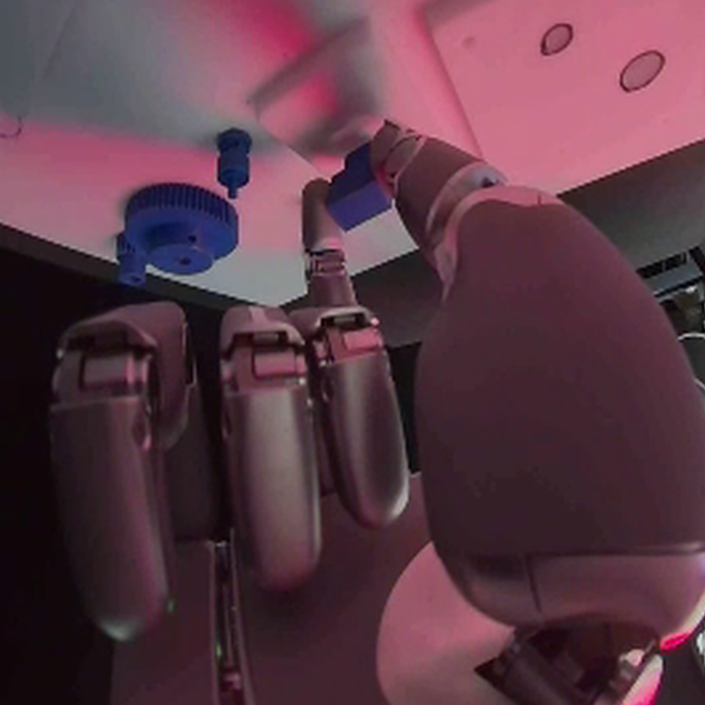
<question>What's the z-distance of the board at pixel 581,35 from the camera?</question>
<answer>The depth is 8.5 centimeters.</answer>
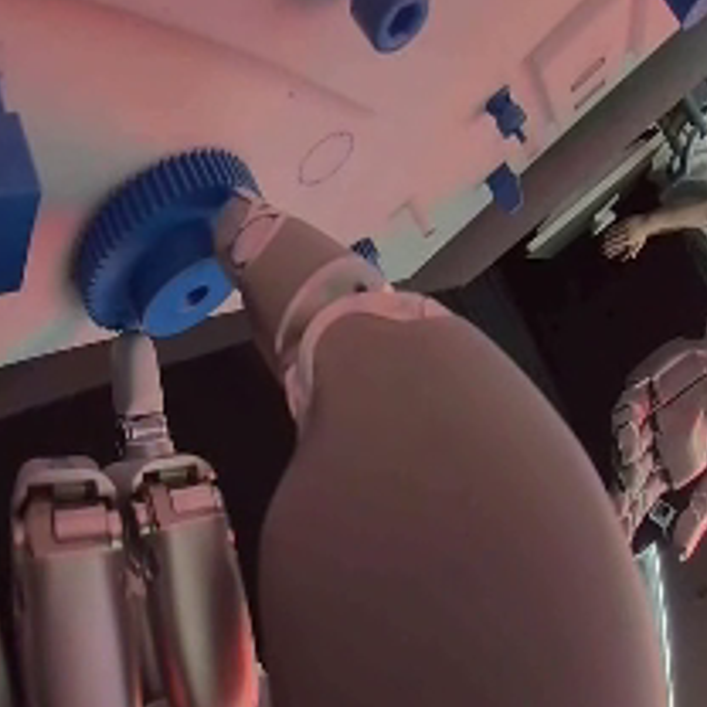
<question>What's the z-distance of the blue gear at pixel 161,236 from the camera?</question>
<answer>The depth is 11.8 centimeters.</answer>
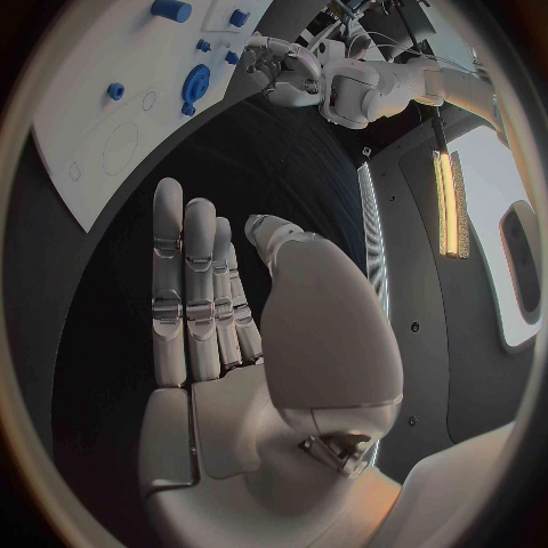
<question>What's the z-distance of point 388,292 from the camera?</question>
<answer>The depth is 121.5 centimeters.</answer>
